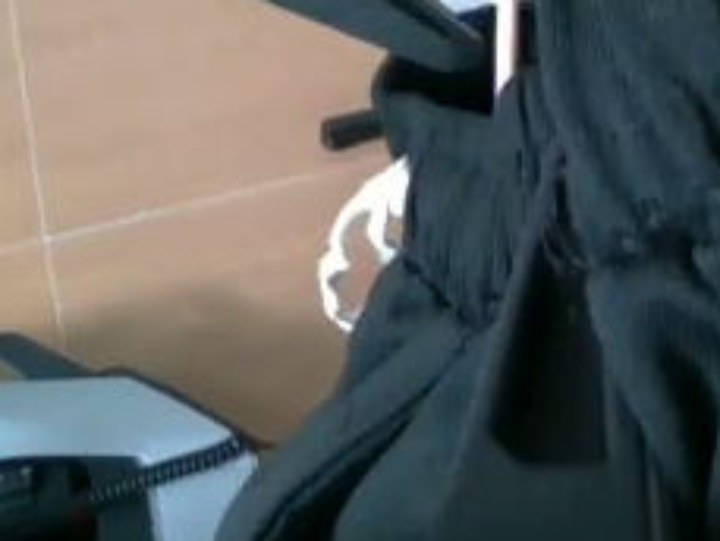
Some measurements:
[request] depth from camera for the surface at 193,294
No need to be exact.
[reply] 1.4 m
[request] Is the surface at 300,237 less than 0.77 m out from the lens?
[reply] No
[request] From the surface at 265,369, how far is the surface at 237,45? No need to be exact.
[reply] 0.5 m
[request] What's the range from the camera to the surface at 240,334? No need to be exact.
[reply] 1.3 m
[request] If you stretched a string from the surface at 243,95 straight to the surface at 278,287, how long would it be? No need to be exact.
[reply] 0.3 m
[request] Checking: how far is the surface at 237,45 from my camera right now? No need to be exact.
[reply] 1.5 m
[request] From this vantage point, how far off is the surface at 265,369? No need to be exact.
[reply] 1.3 m
